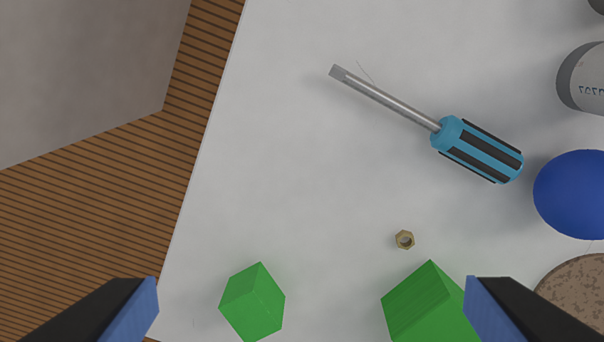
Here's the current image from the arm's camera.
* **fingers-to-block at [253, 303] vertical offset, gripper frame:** Down by 11.4 cm.
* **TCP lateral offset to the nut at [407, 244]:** Right by 7.7 cm.
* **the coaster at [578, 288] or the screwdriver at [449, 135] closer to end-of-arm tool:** The screwdriver.
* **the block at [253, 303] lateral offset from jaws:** Left by 3.9 cm.
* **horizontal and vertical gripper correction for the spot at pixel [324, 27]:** Right by 1.0 cm / up by 7.4 cm.
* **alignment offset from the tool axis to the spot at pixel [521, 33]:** Right by 13.9 cm / up by 7.0 cm.
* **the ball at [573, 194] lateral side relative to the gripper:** Right.
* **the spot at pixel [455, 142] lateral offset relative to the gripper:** Right by 9.5 cm.
